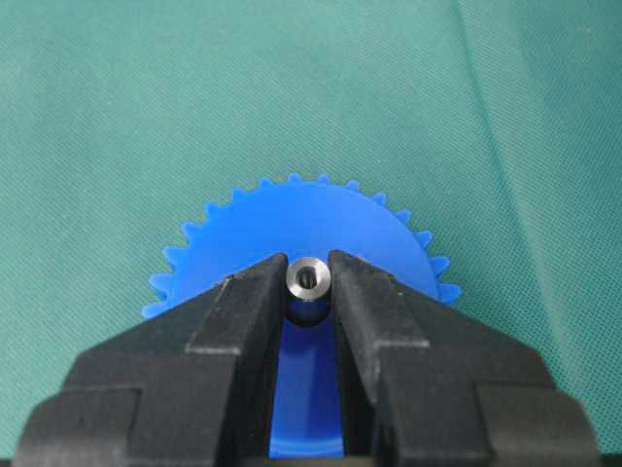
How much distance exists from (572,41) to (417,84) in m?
0.065

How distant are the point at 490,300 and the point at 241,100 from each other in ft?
0.363

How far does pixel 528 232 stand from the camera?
212mm

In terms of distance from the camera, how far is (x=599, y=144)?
0.226 m

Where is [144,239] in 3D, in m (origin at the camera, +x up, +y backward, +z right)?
(0.001, -0.206, -0.053)

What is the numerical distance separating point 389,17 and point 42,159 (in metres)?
0.138

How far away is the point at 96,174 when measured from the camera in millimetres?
215

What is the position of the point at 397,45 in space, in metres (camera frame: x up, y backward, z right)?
(0.074, -0.239, 0.034)

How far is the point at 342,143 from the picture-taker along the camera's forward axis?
0.729 feet

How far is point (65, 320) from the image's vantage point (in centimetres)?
19.7

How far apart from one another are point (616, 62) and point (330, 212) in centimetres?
14.1

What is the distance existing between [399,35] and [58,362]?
16.7cm

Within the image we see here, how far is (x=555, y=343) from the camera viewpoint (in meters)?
0.198

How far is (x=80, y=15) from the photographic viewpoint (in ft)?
0.786

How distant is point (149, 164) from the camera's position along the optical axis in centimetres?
21.7

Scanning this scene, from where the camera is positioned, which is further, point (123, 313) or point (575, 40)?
point (575, 40)

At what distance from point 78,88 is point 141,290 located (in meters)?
0.081

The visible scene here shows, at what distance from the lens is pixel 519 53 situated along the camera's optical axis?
0.240 meters

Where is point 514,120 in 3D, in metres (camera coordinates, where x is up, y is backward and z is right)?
(0.044, -0.228, 0.075)
